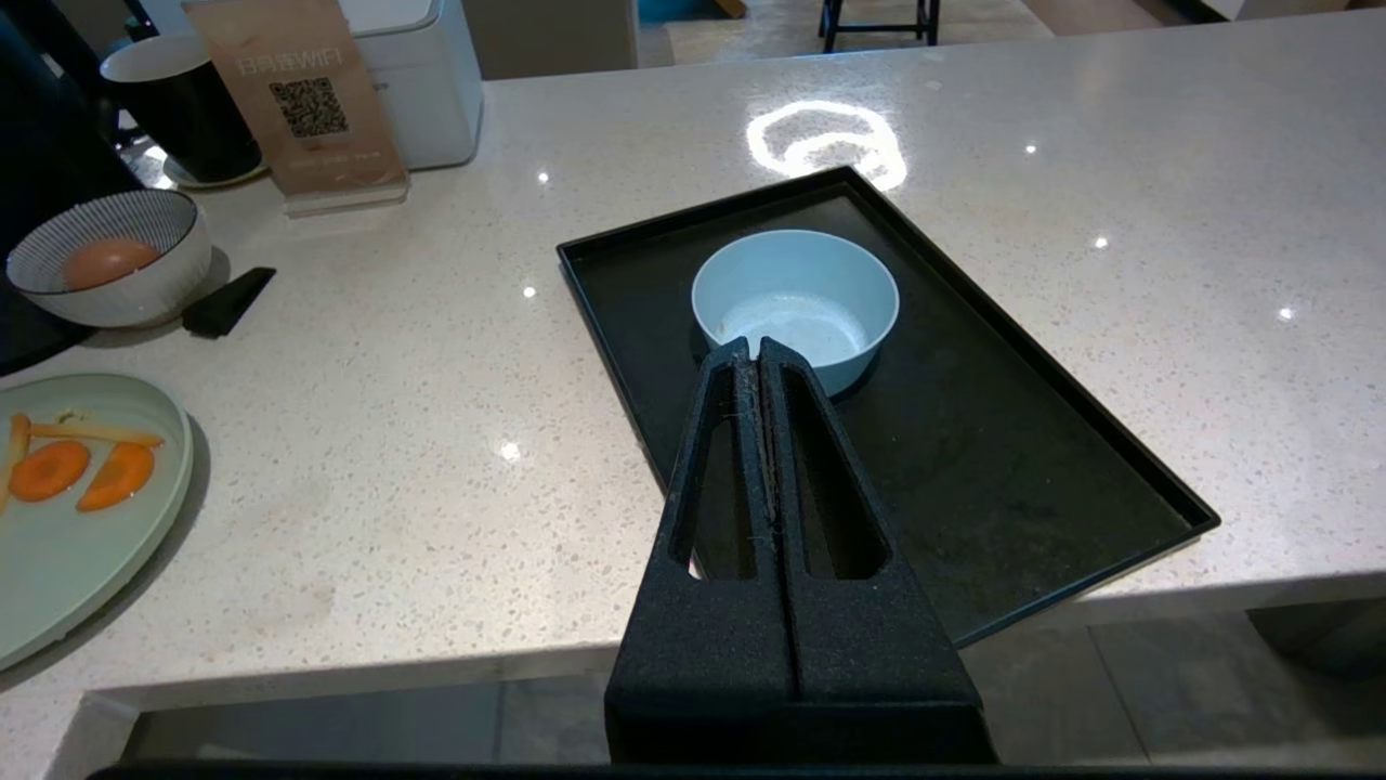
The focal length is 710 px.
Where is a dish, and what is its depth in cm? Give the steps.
Location: (796, 303)
Edges: (703, 262), (885, 337)
Apparent size = √((885 − 703)² + (337 − 262)²) = 197 px
True size ≈ 12.1 cm
Depth = focal length × true size / apparent size = 710 × 12.1 / 197 = 43.6 cm
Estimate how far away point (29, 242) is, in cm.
47.0
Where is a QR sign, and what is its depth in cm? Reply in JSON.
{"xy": [309, 99], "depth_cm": 52.7}
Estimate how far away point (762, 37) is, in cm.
273.2
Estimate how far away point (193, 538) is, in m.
0.38
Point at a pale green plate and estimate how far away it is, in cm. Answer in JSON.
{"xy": [65, 520], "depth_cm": 38.8}
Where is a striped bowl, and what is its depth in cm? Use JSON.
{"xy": [109, 265], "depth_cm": 48.1}
